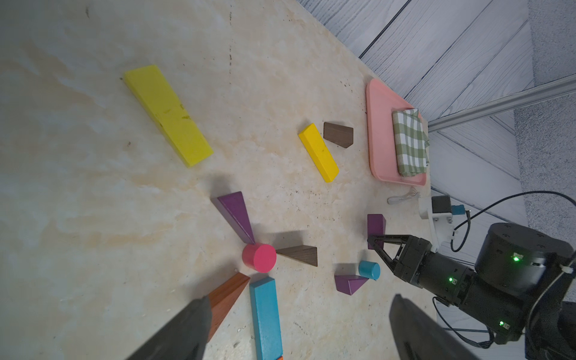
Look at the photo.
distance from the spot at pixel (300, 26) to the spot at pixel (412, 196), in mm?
Best guess: 481 mm.
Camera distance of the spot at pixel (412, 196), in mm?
The spot at pixel (412, 196) sits about 569 mm away.
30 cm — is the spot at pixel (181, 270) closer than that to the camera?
Yes.
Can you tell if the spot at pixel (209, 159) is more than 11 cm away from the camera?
Yes.
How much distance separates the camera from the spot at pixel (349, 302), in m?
Its depth is about 0.363 m.
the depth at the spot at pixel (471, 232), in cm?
62.6 cm.
